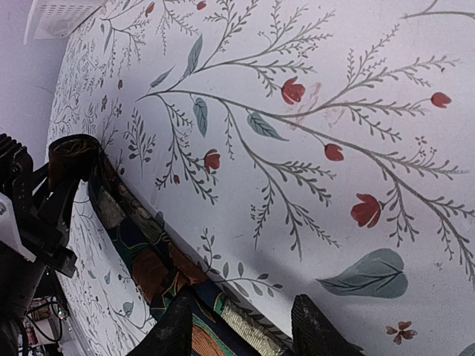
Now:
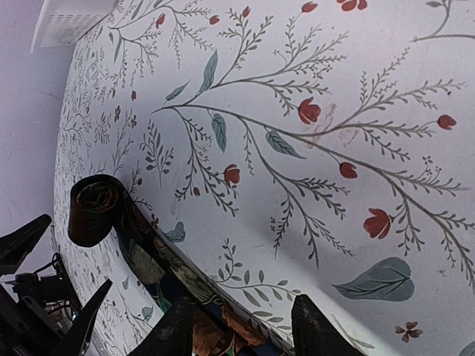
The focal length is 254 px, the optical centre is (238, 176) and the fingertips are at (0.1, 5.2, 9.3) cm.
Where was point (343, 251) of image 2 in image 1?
[328, 241]
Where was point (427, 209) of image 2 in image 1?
[421, 194]
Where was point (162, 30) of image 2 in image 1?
[150, 18]
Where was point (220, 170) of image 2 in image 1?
[200, 155]
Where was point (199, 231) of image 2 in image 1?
[178, 221]
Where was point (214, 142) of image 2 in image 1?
[195, 126]
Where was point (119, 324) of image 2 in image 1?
[101, 320]
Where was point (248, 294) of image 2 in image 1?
[227, 289]
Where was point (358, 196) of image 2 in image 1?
[344, 180]
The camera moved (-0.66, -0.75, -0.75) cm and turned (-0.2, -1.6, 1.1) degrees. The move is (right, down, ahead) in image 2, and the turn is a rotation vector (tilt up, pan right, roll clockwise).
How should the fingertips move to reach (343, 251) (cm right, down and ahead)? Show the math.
Match in image 1: (328, 241)
Lens distortion: too large to triangulate
Depth by eye: about 9.6 cm
Right of the camera: about 4.3 cm
Down from the camera: about 3.1 cm
From the fingertips = (right, down, depth) - fingertips = (4.3, 3.1, 9.6) - (0.1, 5.2, 9.3) = (4.2, -2.1, 0.3) cm
Between the fingers? maybe
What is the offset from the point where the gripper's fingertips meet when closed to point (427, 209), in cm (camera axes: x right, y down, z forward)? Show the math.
Match in image 1: (421, 194)
Lens distortion: too large to triangulate
Depth by eye: about 7.5 cm
Right of the camera: about 6.9 cm
Down from the camera: about 1.2 cm
From the fingertips = (right, down, depth) - fingertips = (6.9, 1.2, 7.5) - (0.1, 5.2, 9.3) = (6.8, -4.0, -1.8) cm
Between the fingers? no
